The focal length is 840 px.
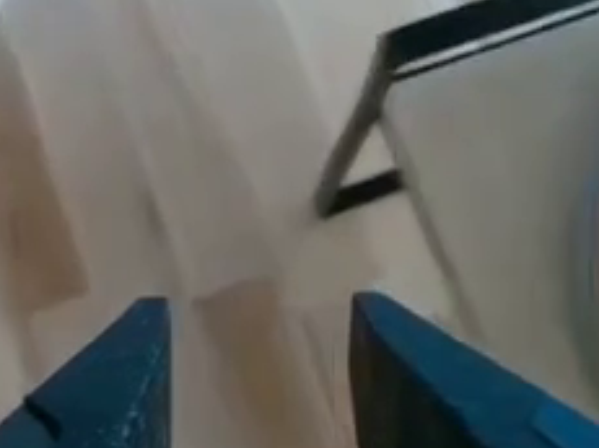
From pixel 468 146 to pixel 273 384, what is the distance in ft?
0.562

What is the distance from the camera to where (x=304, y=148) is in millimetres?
416

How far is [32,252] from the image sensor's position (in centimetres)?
38.9

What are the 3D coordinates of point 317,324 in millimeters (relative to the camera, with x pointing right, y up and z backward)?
(7, -47, -402)

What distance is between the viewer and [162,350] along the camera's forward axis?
0.090m

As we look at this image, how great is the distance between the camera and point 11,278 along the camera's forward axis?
1.264 ft

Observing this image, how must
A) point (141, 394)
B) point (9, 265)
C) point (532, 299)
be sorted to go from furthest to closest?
point (9, 265) > point (532, 299) > point (141, 394)

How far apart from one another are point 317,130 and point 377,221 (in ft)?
0.173

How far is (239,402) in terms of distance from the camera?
1.283 ft

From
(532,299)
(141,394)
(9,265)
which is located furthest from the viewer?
(9,265)

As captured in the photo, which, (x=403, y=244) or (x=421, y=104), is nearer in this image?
(x=421, y=104)

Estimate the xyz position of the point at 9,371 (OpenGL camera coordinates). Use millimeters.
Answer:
(-135, -69, -378)

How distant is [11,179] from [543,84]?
0.245 m

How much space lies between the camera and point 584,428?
74 mm

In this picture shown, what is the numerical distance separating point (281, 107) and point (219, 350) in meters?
0.123

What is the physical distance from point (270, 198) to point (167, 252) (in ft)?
0.185

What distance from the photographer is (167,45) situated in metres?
0.415

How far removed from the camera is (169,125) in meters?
0.409

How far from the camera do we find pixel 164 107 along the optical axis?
410mm

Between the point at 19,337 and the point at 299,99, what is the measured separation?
0.583ft

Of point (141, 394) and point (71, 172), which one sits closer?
point (141, 394)

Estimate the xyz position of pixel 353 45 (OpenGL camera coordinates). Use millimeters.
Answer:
(26, 90, -429)

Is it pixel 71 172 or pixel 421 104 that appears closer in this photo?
pixel 421 104
